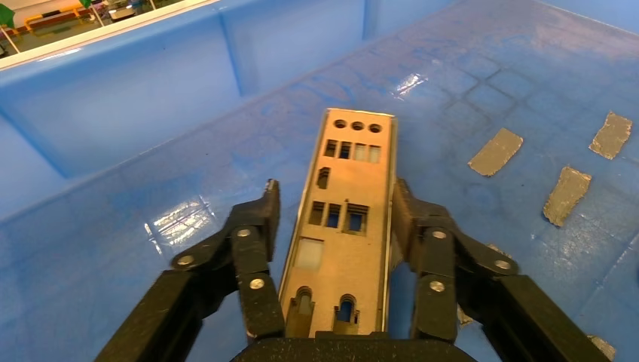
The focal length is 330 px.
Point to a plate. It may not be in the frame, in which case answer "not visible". x=343, y=226
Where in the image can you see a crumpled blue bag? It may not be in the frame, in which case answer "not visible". not visible
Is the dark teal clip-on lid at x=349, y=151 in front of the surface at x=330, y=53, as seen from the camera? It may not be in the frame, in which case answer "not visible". not visible
